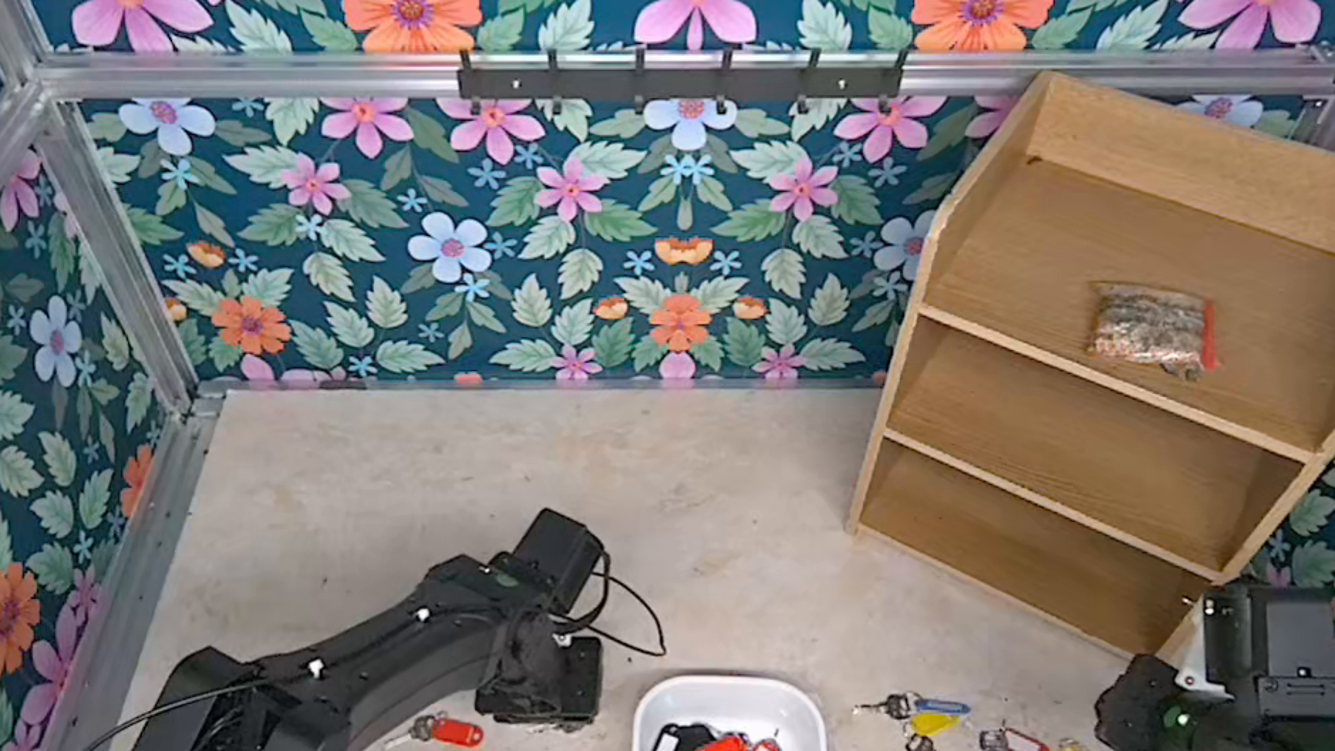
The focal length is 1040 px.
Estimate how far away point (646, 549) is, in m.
1.115
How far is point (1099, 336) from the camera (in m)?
0.803
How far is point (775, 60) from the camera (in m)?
0.949
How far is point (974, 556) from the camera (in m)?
1.051
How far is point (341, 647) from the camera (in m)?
0.565
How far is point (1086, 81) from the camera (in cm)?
92.5
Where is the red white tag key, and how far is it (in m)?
(1000, 741), 0.944 m
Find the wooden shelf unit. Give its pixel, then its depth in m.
(1139, 323), 0.799 m
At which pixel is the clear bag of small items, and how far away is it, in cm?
(1179, 333), 78.7 cm
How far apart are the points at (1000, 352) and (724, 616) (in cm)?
37.7
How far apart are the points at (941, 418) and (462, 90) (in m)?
0.533
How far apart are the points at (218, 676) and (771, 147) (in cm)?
75.8
